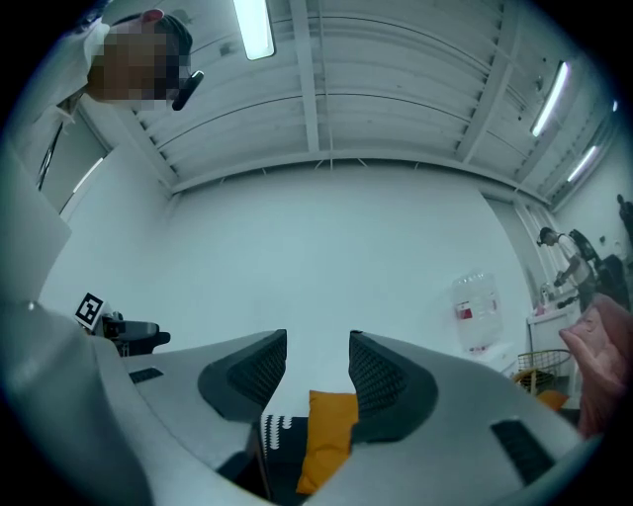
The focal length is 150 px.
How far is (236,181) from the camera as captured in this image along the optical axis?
1555mm

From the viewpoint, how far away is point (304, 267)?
0.995 m

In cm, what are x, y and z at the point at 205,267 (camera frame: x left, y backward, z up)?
(91.8, -104.2, -9.0)

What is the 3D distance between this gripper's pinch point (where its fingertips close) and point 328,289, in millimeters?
829

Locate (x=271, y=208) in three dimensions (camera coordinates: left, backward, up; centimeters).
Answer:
(42.0, -128.0, 43.9)

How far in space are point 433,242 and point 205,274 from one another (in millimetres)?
1844

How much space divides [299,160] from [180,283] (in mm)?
1616

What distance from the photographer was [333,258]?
3.318ft

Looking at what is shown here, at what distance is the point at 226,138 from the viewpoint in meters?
1.205

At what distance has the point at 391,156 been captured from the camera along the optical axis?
1346 mm

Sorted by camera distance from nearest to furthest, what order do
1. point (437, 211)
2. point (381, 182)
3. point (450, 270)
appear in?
1. point (450, 270)
2. point (437, 211)
3. point (381, 182)

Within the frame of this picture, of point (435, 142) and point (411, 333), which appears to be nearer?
point (411, 333)

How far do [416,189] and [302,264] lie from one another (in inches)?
55.38

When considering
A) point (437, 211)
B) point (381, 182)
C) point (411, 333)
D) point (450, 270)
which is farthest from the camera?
point (381, 182)

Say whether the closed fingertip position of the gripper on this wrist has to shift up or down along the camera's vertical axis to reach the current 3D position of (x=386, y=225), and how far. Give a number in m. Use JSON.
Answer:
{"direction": "up", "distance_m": 0.297}

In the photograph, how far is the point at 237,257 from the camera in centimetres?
106.6

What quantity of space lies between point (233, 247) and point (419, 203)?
1.716 m

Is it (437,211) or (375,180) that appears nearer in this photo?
(437,211)

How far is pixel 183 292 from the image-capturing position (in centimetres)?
94.8

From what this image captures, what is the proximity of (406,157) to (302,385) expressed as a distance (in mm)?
2232

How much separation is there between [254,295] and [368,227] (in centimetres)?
96.0

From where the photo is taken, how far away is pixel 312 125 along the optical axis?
3.528ft

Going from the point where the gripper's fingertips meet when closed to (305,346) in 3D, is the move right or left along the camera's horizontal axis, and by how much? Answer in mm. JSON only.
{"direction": "left", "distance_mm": 65}

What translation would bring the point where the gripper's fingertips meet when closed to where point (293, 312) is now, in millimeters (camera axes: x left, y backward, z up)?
(142, -755, -290)

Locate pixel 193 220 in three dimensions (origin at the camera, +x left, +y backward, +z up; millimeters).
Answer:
(1351, -1314, 385)

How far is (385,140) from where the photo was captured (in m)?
1.348

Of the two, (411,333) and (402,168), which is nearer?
(411,333)
